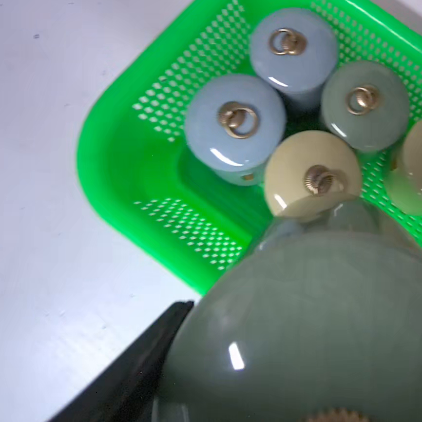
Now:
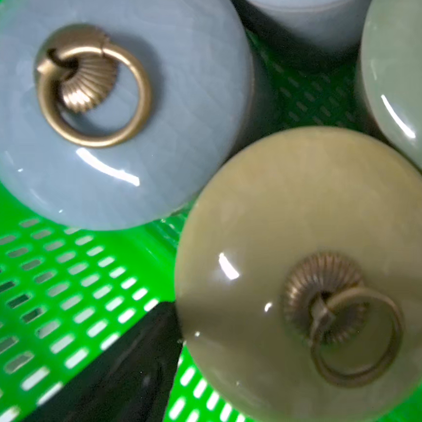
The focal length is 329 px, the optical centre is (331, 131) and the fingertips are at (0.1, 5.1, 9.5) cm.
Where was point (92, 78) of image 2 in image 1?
[237, 118]
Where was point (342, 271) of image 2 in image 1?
[320, 167]
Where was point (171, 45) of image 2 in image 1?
[261, 105]
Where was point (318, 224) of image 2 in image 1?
[314, 157]
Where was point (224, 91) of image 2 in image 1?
[278, 120]
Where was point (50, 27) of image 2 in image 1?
[221, 102]
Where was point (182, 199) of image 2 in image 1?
[266, 157]
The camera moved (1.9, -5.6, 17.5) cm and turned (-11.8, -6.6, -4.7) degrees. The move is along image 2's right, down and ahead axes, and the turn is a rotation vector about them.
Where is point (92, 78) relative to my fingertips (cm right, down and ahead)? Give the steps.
Same point in image 1: (237, 118)
Lens distortion: small
Without the rotation = (237, 118) rotated by (11.8, 6.6, 4.7) degrees = (279, 44)
Shift in x = 279 - 92 = 187 px
Pixels from centre = 279 - 331 = -52 px
Depth = (focal length * move right - pixels from centre * move ahead) / shift = (329 * 1.9 - (-52) * 17.5) / 187 = (625.1 - (-910)) / 187 = 1535.1 / 187 = 8.2 cm
Right of the camera = (x - centre x) * depth / focal length = (92 - 331) * 8.2 / 329 = -6.0 cm
Down from the camera = (y - centre y) * depth / focal length = (78 - 131) * 8.2 / 329 = -1.3 cm
From the fingertips = (right, down, depth) - fingertips = (-6.0, -1.3, 8.2) - (0.1, 5.1, 9.5) = (-6.1, -6.4, -1.3) cm
Is that point where the fingertips would close? no
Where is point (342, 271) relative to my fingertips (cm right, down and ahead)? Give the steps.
Same point in image 1: (320, 167)
Lens distortion: small
Without the rotation = (320, 167) rotated by (11.8, 6.6, 4.7) degrees = (358, 100)
Shift in y = 100 - 271 = -171 px
Pixels from centre = 100 - 131 = -31 px
Depth = (focal length * move down - pixels from centre * move ahead) / shift = (329 * (-5.6) - (-31) * 17.5) / (-171) = (-1842.4 - (-542.5)) / (-171) = -1299.9 / (-171) = 7.6 cm
Right of the camera ~ 0.3 cm
Down from the camera ~ 3.0 cm
From the fingertips = (right, down, depth) - fingertips = (0.3, 3.0, 7.6) - (0.1, 5.1, 9.5) = (0.2, -2.1, -1.9) cm
Is that point where the fingertips would close? no
